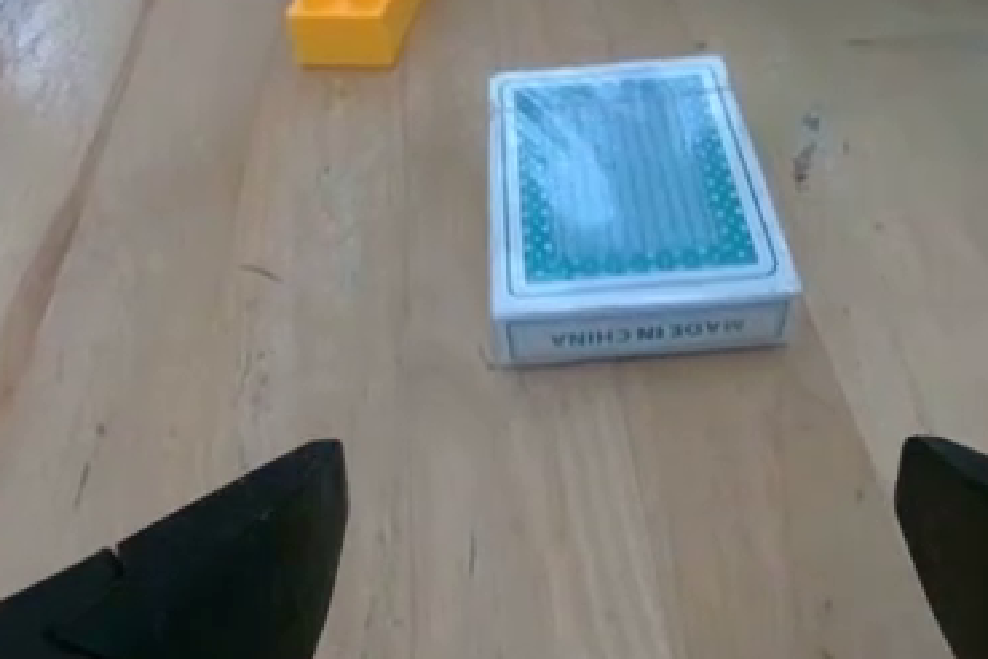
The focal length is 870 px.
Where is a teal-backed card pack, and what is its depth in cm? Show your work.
Location: (643, 266)
Edges: (491, 220), (768, 198)
Apparent size = sqrt((768 - 491)**2 + (220 - 198)**2) = 278 px
Real size ~ 6.5 cm
Distance = focal length * real size / apparent size = 870 * 6.5 / 278 = 20.3 cm
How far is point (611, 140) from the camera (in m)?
0.22
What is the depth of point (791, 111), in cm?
25.4
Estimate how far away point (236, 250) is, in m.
0.23
